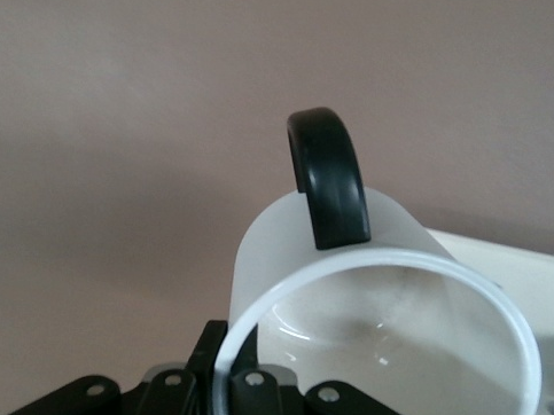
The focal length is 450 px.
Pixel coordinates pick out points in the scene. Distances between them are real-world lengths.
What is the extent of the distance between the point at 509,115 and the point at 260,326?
31.8 centimetres

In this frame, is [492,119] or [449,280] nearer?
[449,280]

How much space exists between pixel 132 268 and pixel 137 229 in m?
0.039

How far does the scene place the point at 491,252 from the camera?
40.9 cm

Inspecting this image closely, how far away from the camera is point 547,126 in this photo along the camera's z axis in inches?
15.68

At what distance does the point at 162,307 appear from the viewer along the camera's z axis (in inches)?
16.85

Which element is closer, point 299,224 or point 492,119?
point 299,224

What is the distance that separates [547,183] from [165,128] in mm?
348

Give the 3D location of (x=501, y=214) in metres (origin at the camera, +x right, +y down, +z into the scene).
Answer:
(0.202, 0.007, 0.409)

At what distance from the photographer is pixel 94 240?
42.2 centimetres

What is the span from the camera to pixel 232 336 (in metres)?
0.128

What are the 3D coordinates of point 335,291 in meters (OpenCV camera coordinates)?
(0.027, 0.039, 0.210)

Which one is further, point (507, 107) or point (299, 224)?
point (507, 107)

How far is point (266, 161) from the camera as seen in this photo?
1.339 ft

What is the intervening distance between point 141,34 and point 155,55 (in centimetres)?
2.3

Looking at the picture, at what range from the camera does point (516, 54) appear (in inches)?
15.41

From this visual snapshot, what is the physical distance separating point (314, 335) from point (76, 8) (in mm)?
366

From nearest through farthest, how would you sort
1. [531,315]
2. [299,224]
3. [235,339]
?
[235,339] < [299,224] < [531,315]

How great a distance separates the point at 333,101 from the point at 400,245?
0.296 meters

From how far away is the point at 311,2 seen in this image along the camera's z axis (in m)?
0.390

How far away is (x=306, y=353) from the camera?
20.7cm

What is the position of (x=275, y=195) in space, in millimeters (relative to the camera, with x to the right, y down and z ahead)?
(-2, -11, 412)

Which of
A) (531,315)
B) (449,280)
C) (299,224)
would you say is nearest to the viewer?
(299,224)
